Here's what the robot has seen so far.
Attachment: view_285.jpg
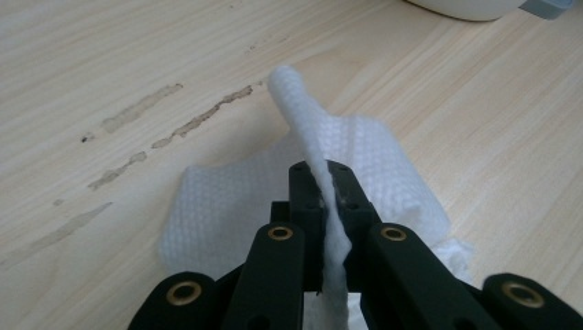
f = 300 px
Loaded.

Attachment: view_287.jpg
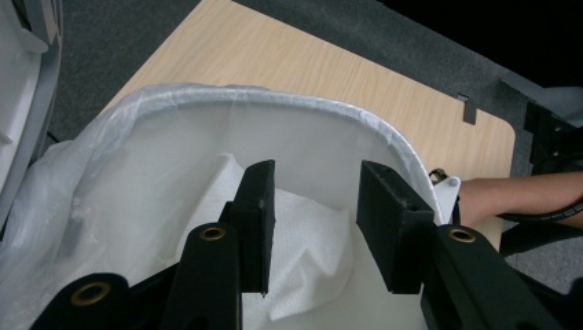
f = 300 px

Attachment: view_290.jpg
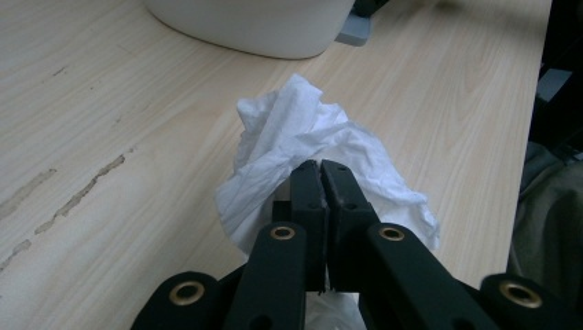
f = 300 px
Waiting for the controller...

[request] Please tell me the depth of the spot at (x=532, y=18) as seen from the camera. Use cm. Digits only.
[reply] 38.8
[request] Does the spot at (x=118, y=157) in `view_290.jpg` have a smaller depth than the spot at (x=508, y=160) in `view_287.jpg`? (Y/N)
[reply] Y
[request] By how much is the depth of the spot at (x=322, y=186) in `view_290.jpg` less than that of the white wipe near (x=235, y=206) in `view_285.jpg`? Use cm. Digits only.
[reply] 3.7
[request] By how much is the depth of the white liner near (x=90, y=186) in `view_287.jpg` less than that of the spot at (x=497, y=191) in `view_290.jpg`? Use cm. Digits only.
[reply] 8.8
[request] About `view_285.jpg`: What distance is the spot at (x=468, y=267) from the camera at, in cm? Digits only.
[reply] 14.6
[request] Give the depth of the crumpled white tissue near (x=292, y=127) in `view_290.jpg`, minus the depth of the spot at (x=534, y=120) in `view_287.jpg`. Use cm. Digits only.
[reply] -124.7
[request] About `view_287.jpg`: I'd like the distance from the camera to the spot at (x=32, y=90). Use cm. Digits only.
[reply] 13.3
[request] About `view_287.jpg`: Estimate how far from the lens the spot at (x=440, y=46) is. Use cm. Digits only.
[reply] 147.3
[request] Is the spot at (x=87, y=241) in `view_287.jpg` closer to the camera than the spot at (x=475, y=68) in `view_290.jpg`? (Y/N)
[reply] Y
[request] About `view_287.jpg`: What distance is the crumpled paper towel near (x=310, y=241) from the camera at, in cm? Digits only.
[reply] 25.4
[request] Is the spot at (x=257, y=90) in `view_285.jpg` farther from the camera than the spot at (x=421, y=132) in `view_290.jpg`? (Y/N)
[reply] N
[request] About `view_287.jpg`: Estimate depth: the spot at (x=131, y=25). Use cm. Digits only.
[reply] 132.9
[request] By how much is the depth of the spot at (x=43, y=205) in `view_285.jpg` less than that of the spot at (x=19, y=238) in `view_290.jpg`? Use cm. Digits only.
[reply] 2.7
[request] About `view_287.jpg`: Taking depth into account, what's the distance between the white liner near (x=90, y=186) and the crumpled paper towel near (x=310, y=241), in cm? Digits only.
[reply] 16.5
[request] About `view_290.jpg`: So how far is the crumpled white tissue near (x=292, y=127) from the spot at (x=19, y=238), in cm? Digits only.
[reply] 16.0
